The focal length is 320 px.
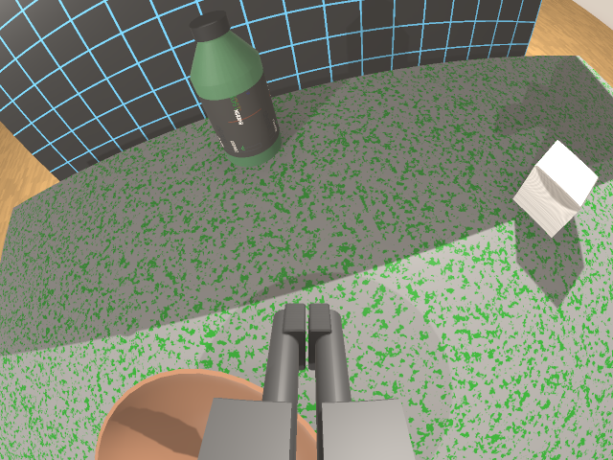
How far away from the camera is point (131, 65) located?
1.257 ft

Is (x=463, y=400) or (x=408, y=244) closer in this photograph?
(x=463, y=400)

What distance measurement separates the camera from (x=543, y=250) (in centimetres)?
23.0

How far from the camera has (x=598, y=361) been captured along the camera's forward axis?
174mm

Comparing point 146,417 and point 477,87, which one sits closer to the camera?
point 146,417

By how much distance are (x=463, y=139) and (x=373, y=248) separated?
161 millimetres

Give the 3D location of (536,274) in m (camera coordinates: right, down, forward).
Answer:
(0.197, 0.038, 0.222)

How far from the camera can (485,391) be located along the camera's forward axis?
18.8cm

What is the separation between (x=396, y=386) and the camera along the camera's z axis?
202 mm

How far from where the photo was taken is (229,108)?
0.245 meters

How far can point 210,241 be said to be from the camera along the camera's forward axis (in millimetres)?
278

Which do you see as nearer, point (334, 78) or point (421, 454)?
point (421, 454)

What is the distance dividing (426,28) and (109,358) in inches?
25.17

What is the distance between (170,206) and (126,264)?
0.242 feet

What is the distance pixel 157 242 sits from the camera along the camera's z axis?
0.285 m

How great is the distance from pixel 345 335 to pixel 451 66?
0.366m

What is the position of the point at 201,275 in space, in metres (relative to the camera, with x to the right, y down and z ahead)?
(-0.090, 0.039, 0.263)
